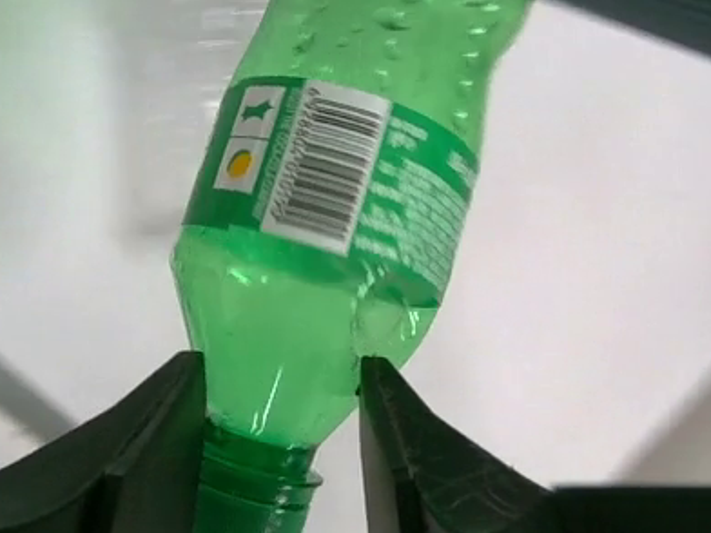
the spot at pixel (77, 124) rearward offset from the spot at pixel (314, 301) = 16.4 cm
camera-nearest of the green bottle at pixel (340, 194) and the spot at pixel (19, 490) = The spot at pixel (19, 490)
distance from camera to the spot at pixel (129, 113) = 31.3 cm
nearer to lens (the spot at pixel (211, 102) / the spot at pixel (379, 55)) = The spot at pixel (379, 55)
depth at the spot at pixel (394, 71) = 15.0 cm
